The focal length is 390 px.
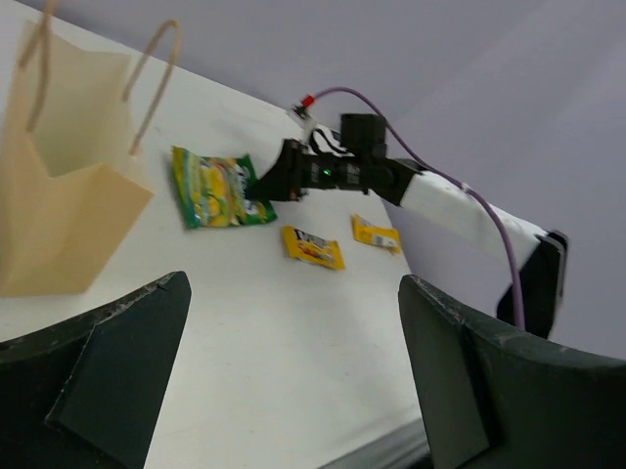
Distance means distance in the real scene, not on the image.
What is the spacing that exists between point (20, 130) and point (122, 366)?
25.3 cm

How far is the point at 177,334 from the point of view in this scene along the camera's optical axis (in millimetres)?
136

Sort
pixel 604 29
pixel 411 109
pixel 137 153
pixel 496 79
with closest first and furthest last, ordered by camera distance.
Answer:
pixel 137 153 < pixel 604 29 < pixel 496 79 < pixel 411 109

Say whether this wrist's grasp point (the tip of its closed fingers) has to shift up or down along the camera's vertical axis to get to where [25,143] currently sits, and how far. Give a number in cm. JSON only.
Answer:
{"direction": "up", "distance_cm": 8.1}

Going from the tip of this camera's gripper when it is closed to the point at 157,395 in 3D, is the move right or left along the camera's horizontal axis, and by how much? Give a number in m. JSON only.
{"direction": "left", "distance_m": 0.041}

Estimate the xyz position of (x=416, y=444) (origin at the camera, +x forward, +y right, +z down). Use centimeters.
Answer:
(65.0, 18.9, 35.2)

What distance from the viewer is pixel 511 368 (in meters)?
0.067

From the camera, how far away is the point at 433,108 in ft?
3.216

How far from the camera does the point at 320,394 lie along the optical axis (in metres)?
0.574

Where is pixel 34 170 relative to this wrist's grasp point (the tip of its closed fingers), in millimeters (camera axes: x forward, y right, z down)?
(112, -181, -63)

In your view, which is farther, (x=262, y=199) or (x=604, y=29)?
(x=604, y=29)

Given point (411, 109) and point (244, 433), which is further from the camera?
point (411, 109)

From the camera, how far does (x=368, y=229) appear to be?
2.798 ft

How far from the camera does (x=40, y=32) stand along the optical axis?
26.3 centimetres

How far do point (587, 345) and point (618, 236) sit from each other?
8.33 inches

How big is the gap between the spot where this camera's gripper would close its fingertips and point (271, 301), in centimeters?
45.6

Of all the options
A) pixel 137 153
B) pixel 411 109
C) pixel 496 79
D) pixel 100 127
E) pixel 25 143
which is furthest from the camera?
pixel 411 109

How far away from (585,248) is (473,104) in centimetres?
40.8

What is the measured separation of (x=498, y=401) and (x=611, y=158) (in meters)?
0.857

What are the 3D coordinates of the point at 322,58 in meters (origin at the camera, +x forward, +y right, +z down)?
(0.792, 0.035, -0.374)

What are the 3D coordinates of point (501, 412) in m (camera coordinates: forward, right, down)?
(0.070, 0.036, 0.032)

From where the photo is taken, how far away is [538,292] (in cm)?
45.5

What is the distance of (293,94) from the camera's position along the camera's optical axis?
0.861 m

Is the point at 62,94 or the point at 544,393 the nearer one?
the point at 544,393

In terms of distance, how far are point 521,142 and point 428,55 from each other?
28.3 cm

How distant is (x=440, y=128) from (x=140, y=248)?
0.783 meters

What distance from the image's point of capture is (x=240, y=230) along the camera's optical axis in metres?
0.620
